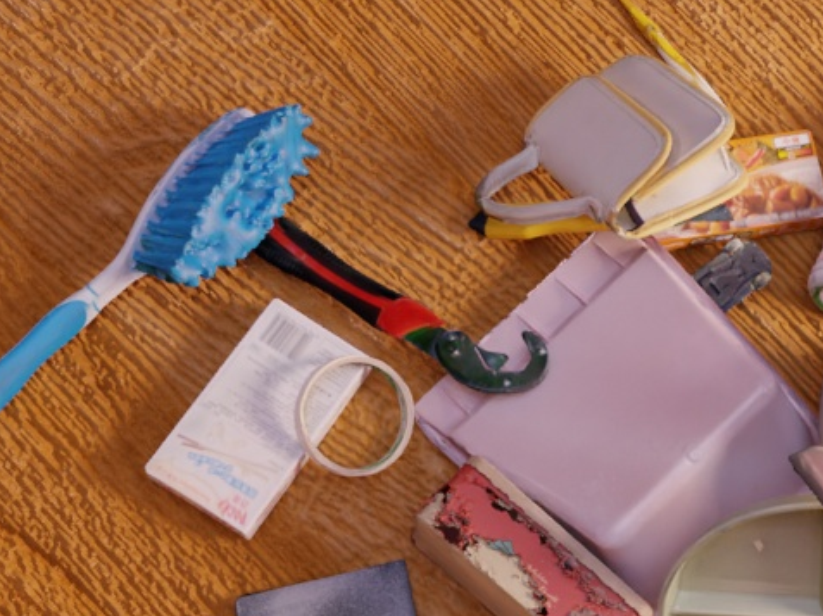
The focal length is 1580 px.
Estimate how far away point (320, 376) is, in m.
1.11
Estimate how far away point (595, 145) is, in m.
1.12
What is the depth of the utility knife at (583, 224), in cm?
116.4
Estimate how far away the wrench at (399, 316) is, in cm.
114.3
